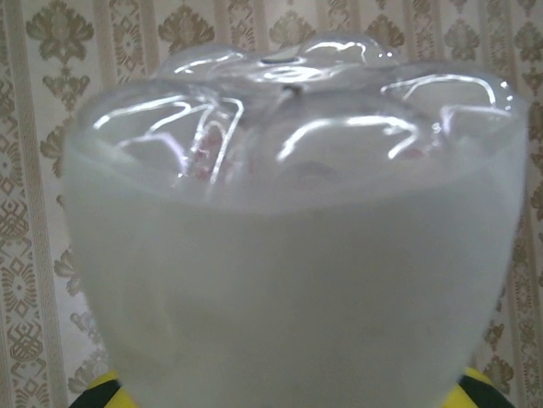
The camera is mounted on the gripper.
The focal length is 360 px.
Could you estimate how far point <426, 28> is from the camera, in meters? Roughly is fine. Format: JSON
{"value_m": 0.54}
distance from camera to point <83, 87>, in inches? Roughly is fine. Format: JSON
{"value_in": 17}
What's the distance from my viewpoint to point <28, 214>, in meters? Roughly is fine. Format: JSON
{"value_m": 0.40}
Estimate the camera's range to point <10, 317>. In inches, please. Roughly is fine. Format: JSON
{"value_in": 16}
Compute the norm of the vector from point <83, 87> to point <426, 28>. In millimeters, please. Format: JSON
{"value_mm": 490}
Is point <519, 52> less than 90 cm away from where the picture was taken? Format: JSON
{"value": true}
